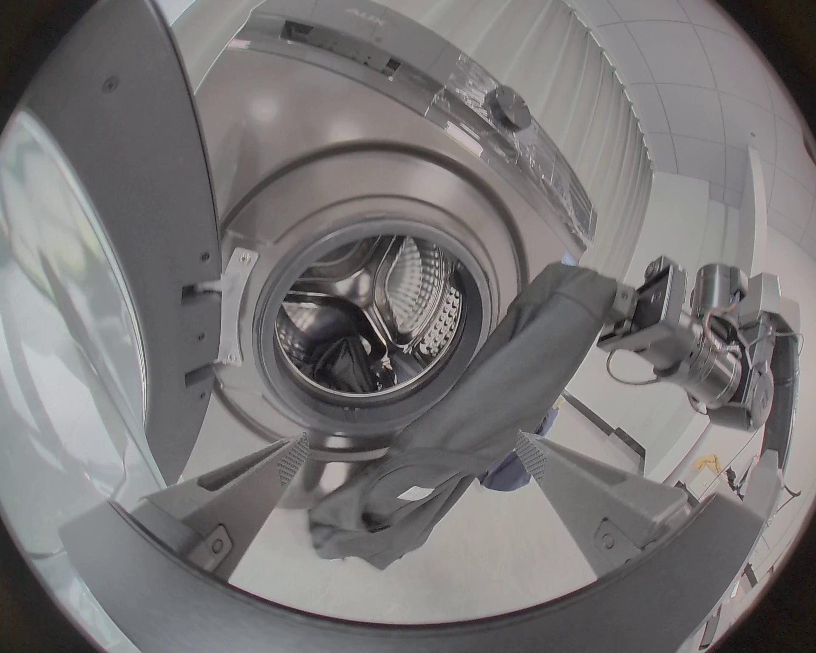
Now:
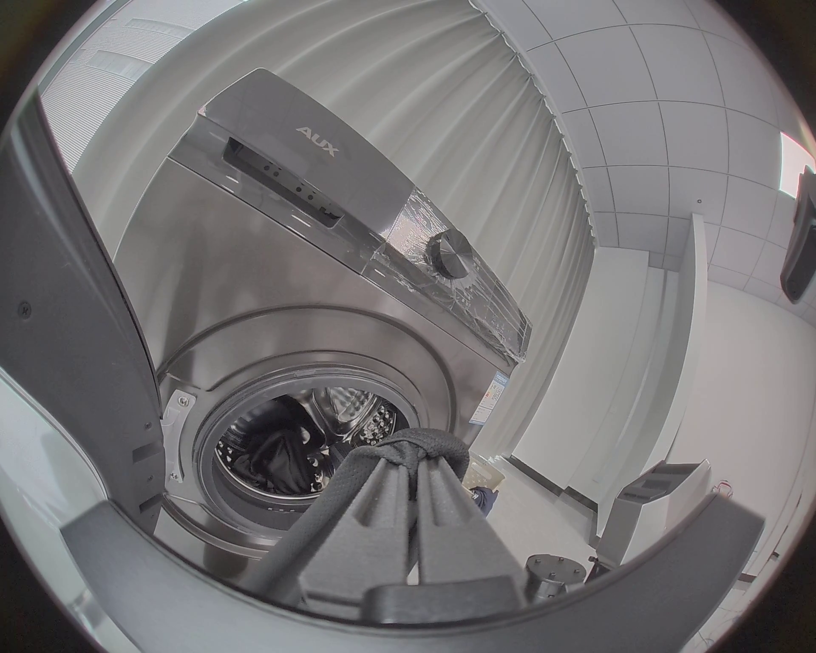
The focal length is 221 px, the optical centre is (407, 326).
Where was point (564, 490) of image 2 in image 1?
[614, 430]
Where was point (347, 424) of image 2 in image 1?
[407, 334]
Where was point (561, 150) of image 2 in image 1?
[604, 64]
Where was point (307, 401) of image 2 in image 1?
[368, 308]
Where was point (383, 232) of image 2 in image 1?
[439, 79]
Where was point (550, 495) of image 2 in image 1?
[601, 434]
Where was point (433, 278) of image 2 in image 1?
[495, 127]
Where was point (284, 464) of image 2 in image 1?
[347, 367]
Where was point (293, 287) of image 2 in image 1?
[357, 127]
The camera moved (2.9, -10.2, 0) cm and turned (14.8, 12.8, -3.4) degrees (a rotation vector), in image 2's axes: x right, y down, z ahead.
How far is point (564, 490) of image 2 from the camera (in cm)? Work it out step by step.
In image 1: (614, 430)
Lens distortion: too large to triangulate
Estimated depth ≈ 155.3 cm
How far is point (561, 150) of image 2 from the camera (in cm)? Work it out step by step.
In image 1: (604, 64)
Lens distortion: too large to triangulate
Estimated depth ≈ 131.2 cm
